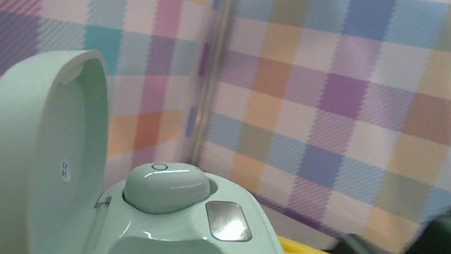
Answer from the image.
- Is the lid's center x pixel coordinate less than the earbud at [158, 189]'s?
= yes
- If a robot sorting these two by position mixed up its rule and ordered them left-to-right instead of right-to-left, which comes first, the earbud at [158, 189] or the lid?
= the lid
